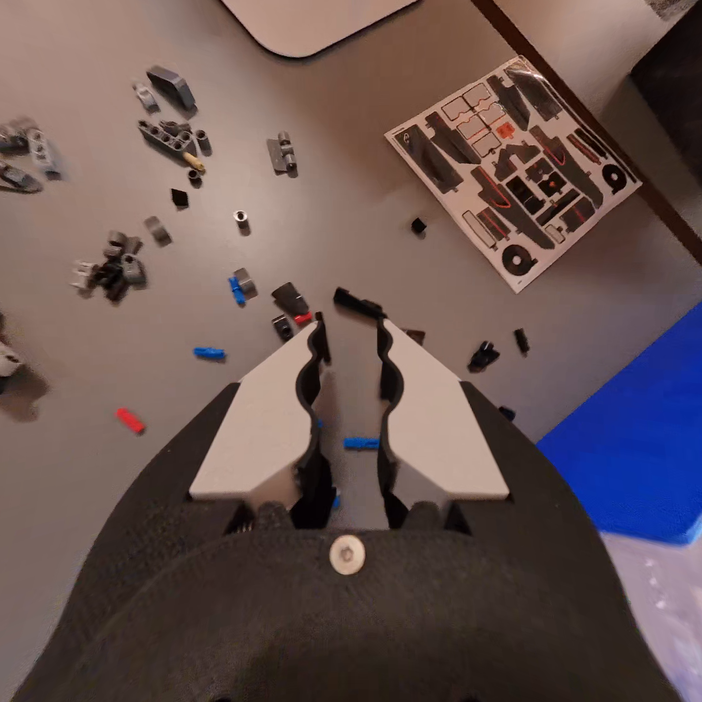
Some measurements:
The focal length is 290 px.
nearer to lens (the point at [700, 234] / the point at [376, 377]): the point at [376, 377]
camera range to the point at [585, 634]: 4 centimeters
the point at [561, 272] camera distance: 22 centimeters
the point at [30, 655] camera distance: 13 centimeters
which nearer the point at [228, 22] vs the point at [682, 120]: the point at [228, 22]
